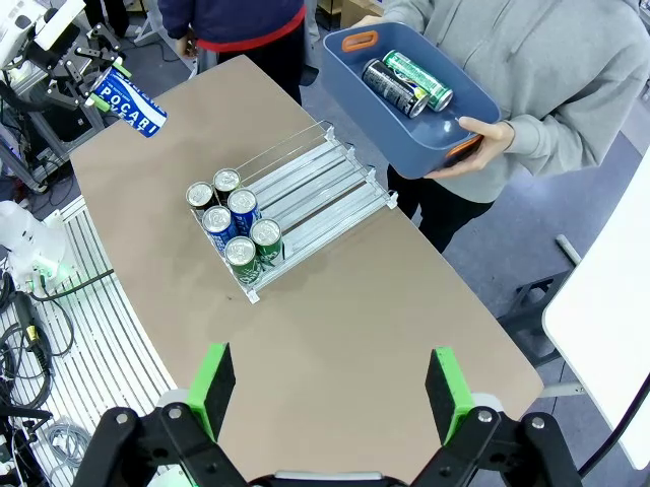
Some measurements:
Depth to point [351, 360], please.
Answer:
26.4 inches or so.
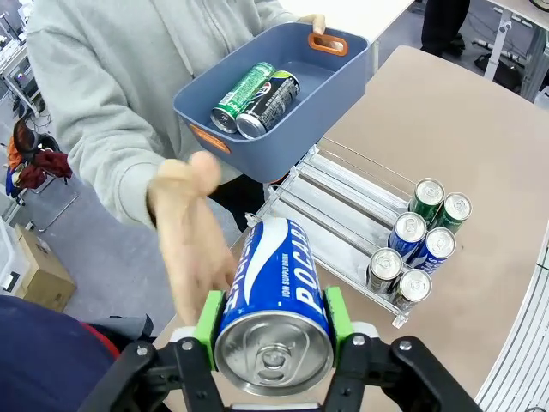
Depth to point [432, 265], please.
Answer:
18.0 inches or so.
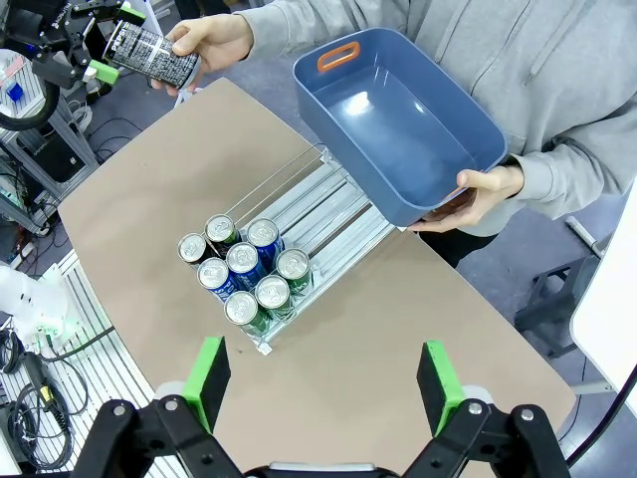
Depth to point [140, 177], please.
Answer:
31.3 inches or so.
